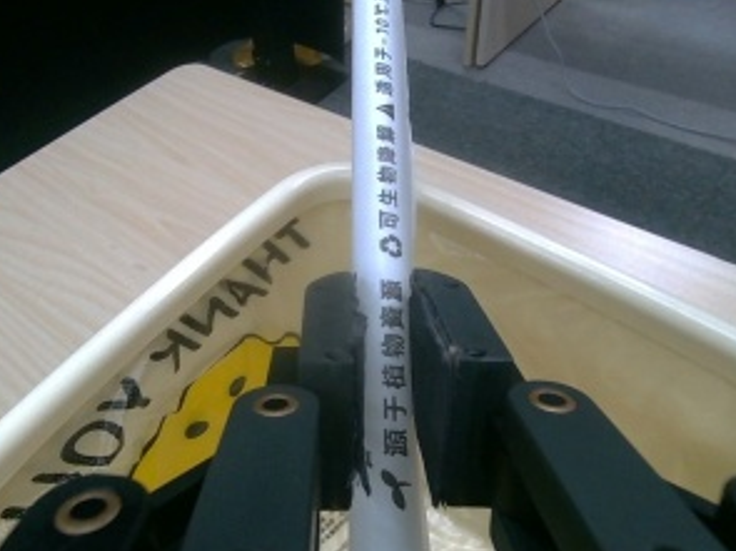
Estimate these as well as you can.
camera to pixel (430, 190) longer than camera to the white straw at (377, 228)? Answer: Yes
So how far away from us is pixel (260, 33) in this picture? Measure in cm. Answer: The depth is 144.6 cm.
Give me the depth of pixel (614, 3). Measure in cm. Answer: 184.3 cm or so.
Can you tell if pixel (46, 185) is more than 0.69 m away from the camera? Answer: No
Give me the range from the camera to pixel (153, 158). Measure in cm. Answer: Its depth is about 42.0 cm.
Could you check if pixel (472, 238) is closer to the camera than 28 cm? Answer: Yes
